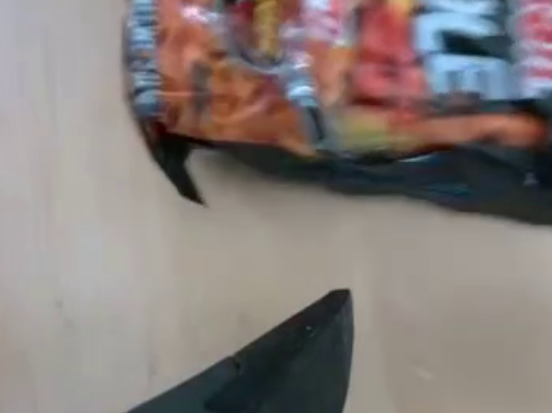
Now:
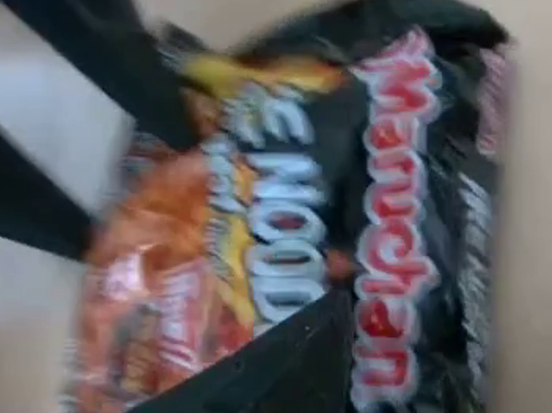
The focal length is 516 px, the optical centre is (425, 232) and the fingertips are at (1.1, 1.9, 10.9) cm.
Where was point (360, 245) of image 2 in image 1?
out of view
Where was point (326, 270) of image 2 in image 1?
out of view
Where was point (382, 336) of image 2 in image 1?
[542, 40]
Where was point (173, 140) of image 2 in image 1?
out of view
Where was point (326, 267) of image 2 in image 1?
out of view
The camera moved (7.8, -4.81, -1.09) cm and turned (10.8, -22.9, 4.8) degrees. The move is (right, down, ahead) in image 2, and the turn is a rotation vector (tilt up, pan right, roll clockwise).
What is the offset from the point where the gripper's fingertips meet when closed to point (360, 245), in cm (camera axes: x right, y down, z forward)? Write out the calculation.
Same point in image 1: out of view, so can't triangulate
Depth ≈ 12.0 cm
Right of the camera = (x − centre x) × depth ÷ focal length = (360 − 425) × 12.0 ÷ 516 = -1.5 cm
Down from the camera = (y − centre y) × depth ÷ focal length = (245 − 232) × 12.0 ÷ 516 = 0.3 cm
Offset = (right, down, depth) − fingertips = (-1.5, 0.3, 12.0) − (1.1, 1.9, 10.9) = (-2.6, -1.6, 1.1) cm
If I closed now, would that point be between the fingertips? no
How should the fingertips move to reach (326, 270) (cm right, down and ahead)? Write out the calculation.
Same point in image 1: out of view, so can't triangulate
Depth ≈ 12.0 cm
Right of the camera = (x − centre x) × depth ÷ focal length = (326 − 425) × 12.0 ÷ 516 = -2.3 cm
Down from the camera = (y − centre y) × depth ÷ focal length = (270 − 232) × 12.0 ÷ 516 = 0.9 cm
Offset = (right, down, depth) − fingertips = (-2.3, 0.9, 12.0) − (1.1, 1.9, 10.9) = (-3.4, -1.0, 1.1) cm
If I closed now, would that point be between the fingertips? maybe
